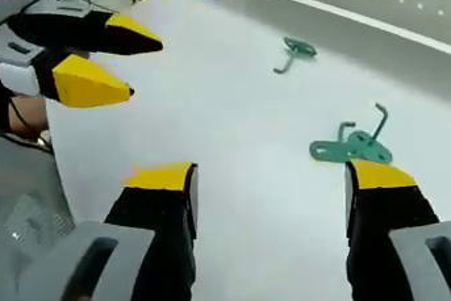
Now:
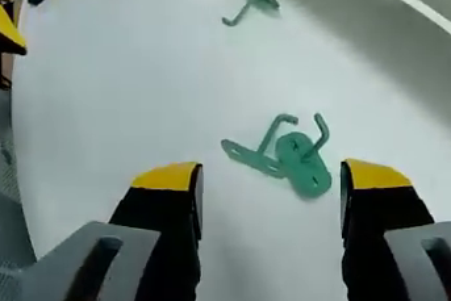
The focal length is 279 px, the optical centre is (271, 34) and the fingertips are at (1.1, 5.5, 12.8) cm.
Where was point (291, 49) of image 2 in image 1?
[335, 81]
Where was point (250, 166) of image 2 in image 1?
[331, 161]
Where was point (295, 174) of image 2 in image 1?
[367, 154]
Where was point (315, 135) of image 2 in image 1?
[374, 125]
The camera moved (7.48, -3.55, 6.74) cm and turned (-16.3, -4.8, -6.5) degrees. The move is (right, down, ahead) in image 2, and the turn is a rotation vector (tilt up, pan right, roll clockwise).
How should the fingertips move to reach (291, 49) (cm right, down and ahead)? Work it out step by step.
Same point in image 1: (335, 81)
Lens distortion: small
Corrected for the turn = (335, 81) rotated by (16.3, 4.8, 6.5) degrees = (358, 10)
Parallax in x = 358 - 291 = 67 px
Pixels from centre = 358 - 271 = 87 px
Depth = (focal length * move right - pixels from centre * move ahead) / parallax = (279 * 7.48 - 87 * 6.74) / 67 = (2086.92 - 586.38) / 67 = 1500.54 / 67 = 22.4 cm
Right of the camera = (x - centre x) * depth / focal length = (291 - 271) * 22.4 / 279 = 1.6 cm
Down from the camera = (y - centre y) * depth / focal length = (49 - 34) * 22.4 / 279 = 1.2 cm
Offset = (right, down, depth) - fingertips = (1.6, 1.2, 22.4) - (1.1, 5.5, 12.8) = (0.5, -4.3, 9.6) cm
Between the fingers? no
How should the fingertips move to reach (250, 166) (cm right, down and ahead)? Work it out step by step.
Same point in image 1: (331, 161)
Lens distortion: too large to triangulate
Depth by eye ~ 16.4 cm
Right of the camera ~ -1.4 cm
Down from the camera ~ 8.4 cm
Offset = (right, down, depth) - fingertips = (-1.4, 8.4, 16.4) - (1.1, 5.5, 12.8) = (-2.5, 2.9, 3.6) cm
Between the fingers? no
